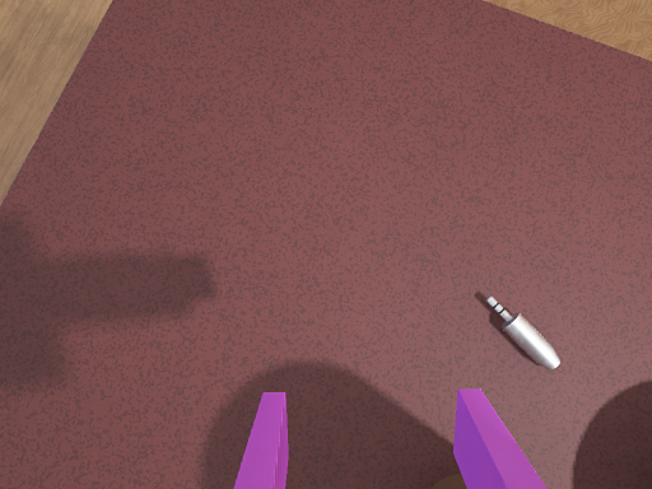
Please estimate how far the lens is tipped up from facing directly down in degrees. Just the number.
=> 10
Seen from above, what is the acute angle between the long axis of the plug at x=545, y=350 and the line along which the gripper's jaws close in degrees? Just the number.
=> 48
